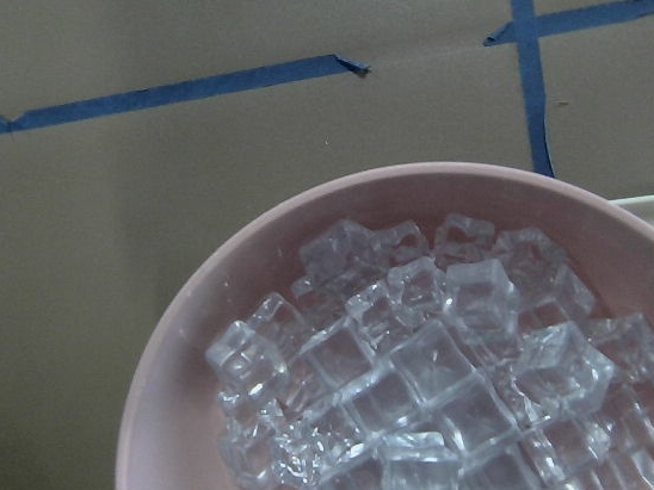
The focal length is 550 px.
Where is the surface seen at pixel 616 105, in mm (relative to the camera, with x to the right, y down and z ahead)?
(132, -64, 250)

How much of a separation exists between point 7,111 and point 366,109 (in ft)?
0.634

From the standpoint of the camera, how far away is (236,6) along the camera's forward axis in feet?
0.909

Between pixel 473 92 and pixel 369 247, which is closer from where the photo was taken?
pixel 369 247

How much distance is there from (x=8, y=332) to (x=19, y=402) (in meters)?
0.038

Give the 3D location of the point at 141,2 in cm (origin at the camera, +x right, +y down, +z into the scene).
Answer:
(-9.6, -12.6, 28.5)

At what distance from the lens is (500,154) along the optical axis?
0.845ft

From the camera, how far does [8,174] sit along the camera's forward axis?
29.7cm

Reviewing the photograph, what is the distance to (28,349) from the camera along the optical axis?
0.296 m

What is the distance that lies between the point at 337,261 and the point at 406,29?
12.8 cm

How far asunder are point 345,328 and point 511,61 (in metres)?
0.150

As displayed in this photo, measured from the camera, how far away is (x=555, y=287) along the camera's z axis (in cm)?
20.0

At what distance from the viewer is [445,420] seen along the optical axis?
19.9cm

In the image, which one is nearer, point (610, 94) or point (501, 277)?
point (501, 277)

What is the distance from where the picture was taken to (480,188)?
17.2 centimetres

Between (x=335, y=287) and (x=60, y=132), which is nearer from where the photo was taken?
(x=335, y=287)

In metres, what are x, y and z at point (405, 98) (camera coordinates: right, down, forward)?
(0.038, -0.071, 0.264)

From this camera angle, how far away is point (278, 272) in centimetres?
21.0

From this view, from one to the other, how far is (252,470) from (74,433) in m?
0.126

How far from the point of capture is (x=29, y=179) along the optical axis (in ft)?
0.968

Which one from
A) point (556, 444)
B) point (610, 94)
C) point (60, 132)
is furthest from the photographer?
point (60, 132)

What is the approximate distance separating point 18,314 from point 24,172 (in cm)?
7.6

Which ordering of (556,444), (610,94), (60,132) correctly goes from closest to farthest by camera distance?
(556,444) → (610,94) → (60,132)
